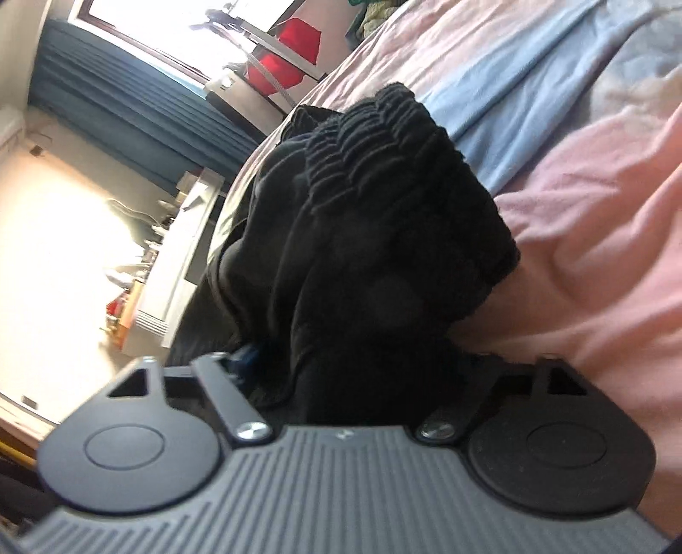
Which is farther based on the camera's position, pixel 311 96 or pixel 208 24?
pixel 208 24

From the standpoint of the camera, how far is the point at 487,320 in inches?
5.36

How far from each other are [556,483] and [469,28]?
0.427 meters

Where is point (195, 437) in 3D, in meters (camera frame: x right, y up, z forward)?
(-0.030, -0.034, 0.051)

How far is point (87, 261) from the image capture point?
1343mm

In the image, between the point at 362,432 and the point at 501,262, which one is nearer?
the point at 362,432

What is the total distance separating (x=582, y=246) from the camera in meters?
0.110

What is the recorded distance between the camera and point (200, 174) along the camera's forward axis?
6.210 ft

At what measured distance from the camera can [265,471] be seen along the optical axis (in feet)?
0.150

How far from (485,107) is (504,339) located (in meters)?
0.176

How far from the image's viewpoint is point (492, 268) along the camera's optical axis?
8.4 cm

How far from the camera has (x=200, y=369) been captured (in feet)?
0.268

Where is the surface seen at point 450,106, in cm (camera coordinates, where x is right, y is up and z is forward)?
(9.0, 13.9, 24.2)

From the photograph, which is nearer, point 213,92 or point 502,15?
point 502,15

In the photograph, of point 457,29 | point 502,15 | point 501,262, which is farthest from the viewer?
point 457,29

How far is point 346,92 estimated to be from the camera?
480mm

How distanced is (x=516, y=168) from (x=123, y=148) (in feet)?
7.750

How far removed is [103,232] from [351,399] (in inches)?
78.64

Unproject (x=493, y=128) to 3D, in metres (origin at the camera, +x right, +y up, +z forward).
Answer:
(0.103, 0.097, 0.192)

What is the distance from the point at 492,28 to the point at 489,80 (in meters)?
0.120

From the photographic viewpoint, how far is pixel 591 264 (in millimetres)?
104

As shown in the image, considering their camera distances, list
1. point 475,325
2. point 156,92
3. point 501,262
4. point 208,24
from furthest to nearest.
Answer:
point 156,92, point 208,24, point 475,325, point 501,262

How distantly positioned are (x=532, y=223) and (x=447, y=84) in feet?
0.674
